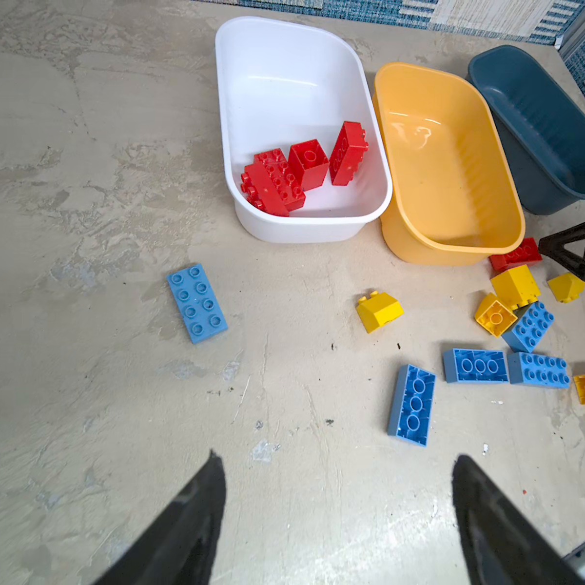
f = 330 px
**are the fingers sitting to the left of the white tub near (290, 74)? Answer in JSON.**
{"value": false}

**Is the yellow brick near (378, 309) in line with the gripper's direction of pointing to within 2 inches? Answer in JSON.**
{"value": false}

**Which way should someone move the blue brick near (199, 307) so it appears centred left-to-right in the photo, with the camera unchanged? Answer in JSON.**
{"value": "right"}

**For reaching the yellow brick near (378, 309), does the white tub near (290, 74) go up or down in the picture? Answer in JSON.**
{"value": "down"}

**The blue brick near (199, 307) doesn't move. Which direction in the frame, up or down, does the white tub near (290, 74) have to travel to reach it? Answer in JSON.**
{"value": "down"}

